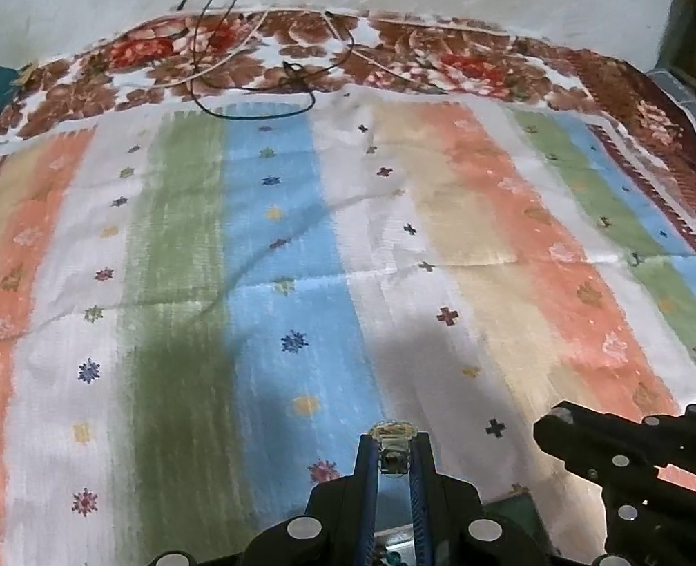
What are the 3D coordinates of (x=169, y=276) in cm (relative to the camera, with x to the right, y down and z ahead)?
(-17.5, -1.0, 39.1)

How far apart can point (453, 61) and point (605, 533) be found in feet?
2.832

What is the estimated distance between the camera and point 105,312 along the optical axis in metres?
0.353

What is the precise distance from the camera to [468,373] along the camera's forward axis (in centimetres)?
34.7

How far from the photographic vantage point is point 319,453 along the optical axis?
0.293 meters

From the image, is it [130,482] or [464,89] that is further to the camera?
[464,89]

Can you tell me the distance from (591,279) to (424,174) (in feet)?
0.819

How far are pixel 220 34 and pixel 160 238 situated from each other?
58.5 cm

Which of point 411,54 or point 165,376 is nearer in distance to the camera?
point 165,376

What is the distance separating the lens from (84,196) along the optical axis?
0.462 metres

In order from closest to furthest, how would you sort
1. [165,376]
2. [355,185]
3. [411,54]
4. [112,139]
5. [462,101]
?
[165,376]
[355,185]
[112,139]
[462,101]
[411,54]

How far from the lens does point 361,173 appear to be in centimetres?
52.5

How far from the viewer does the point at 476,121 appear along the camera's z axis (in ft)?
2.219

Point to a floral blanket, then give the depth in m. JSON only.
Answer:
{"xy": [440, 62], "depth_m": 0.783}

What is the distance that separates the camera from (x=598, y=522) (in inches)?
10.01

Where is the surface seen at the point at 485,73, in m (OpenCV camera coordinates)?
(0.275, -0.454, 0.792)

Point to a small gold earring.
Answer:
[393, 429]

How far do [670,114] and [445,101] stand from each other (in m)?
0.725

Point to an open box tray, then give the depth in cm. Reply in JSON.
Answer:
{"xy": [514, 500], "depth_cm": 21.9}

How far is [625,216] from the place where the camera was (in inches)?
22.37
